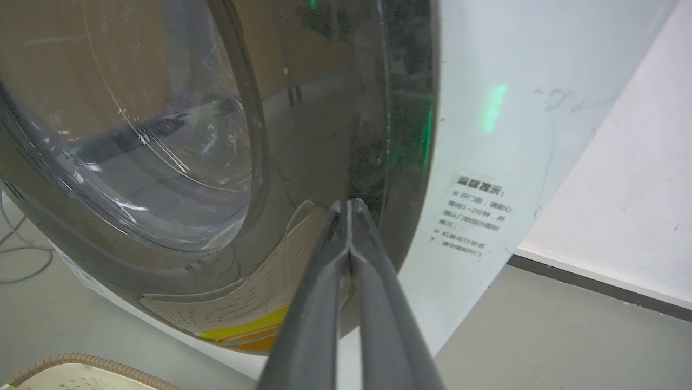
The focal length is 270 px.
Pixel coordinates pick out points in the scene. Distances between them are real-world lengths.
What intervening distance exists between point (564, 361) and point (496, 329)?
0.16 meters

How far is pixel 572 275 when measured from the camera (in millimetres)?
708

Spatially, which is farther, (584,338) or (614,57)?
(584,338)

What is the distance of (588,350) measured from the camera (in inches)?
23.50

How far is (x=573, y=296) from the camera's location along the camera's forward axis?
0.72 metres

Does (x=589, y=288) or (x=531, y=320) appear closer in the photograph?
(x=531, y=320)

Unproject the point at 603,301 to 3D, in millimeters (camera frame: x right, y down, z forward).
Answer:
(738, 306, 718)

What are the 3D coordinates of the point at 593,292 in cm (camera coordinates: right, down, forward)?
(70.9, 27.8, 72.2)

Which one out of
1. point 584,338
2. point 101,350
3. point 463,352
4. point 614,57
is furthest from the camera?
point 584,338

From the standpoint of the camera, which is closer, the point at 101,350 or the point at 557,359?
the point at 101,350

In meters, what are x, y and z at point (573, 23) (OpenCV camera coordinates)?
(0.081, -0.060, 0.088)

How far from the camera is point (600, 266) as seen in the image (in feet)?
2.21

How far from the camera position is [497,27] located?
9.4 centimetres

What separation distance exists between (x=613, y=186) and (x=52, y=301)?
1225 mm

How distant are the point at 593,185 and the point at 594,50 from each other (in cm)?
67.8

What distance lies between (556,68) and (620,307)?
1007 millimetres

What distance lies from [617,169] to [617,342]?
442 mm

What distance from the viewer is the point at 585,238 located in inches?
25.37

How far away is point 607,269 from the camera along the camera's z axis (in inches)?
26.49

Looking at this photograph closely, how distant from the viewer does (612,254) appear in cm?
64.7

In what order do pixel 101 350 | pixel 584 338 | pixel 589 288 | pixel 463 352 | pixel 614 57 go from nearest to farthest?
pixel 614 57, pixel 101 350, pixel 463 352, pixel 584 338, pixel 589 288

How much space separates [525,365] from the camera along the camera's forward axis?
21.80 inches
